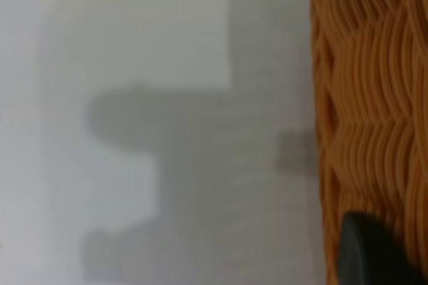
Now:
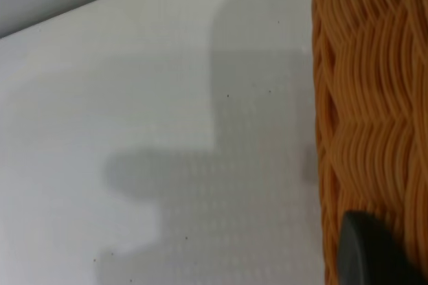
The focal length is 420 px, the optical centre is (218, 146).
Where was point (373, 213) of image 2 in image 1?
on the gripper
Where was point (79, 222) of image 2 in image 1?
[33, 149]
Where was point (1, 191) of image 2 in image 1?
out of view
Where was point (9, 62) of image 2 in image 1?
out of view
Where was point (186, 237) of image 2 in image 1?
[168, 167]
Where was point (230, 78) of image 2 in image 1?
out of view
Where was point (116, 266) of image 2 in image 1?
[82, 202]
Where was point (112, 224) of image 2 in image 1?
[75, 151]
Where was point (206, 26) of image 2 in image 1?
out of view
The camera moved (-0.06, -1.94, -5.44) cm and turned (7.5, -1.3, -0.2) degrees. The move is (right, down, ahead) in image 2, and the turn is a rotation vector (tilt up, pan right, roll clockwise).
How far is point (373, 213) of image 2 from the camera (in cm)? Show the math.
Match in image 1: it moves with the camera, so can't triangulate
Estimated depth ≈ 11.9 cm
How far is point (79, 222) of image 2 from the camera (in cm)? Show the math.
Match in image 1: (33, 149)
Lens distortion: small
Corrected for the turn = (33, 149) rotated by (-7.5, 1.3, 0.2) degrees = (42, 203)
Shift in x = 42 - 79 = -37 px
Pixels from centre = 42 - 218 = -176 px
Depth = (focal length * move right - pixels from centre * move ahead) / shift = (420 * (-0.06) - (-176) * (-5.44)) / (-37) = (-25.2 - 957.44) / (-37) = -982.64 / (-37) = 26.6 cm
